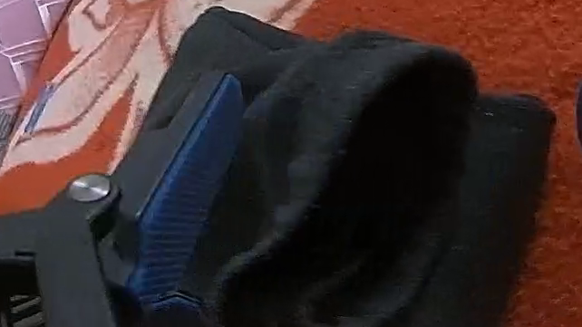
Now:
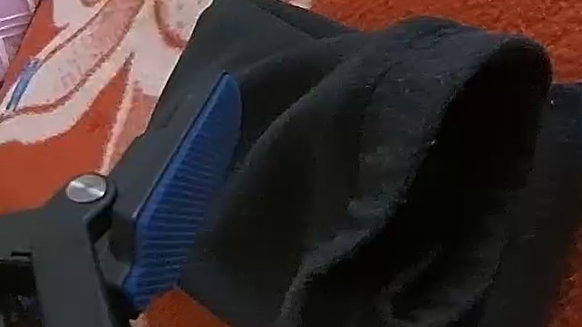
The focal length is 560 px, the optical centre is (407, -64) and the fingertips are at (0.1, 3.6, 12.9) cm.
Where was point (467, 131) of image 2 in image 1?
[389, 143]
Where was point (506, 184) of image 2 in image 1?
[429, 195]
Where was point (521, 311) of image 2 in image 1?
[456, 324]
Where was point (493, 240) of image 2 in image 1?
[420, 251]
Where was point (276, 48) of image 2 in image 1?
[241, 60]
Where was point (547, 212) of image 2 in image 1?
[479, 225]
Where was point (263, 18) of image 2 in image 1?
[232, 34]
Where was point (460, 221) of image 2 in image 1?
[387, 231]
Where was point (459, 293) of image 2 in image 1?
[382, 302]
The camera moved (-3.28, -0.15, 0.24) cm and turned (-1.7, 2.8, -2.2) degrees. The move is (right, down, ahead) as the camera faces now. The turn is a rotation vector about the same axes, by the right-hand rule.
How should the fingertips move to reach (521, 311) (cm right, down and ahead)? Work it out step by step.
Match in image 1: (456, 324)
Lens distortion: too large to triangulate
Estimated depth ~ 16.1 cm
Right of the camera ~ 4.0 cm
Down from the camera ~ 13.1 cm
From the fingertips = (right, down, depth) - fingertips = (4.0, 13.1, 16.1) - (0.1, 3.6, 12.9) = (3.9, 9.5, 3.2) cm
Would closing now pinch that exact spot? no
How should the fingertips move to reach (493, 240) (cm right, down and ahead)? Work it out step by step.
Match in image 1: (420, 251)
Lens distortion: too large to triangulate
Estimated depth ~ 17.5 cm
Right of the camera ~ 3.0 cm
Down from the camera ~ 10.7 cm
From the fingertips = (right, down, depth) - fingertips = (3.0, 10.7, 17.5) - (0.1, 3.6, 12.9) = (2.9, 7.1, 4.6) cm
Would closing now pinch that exact spot? no
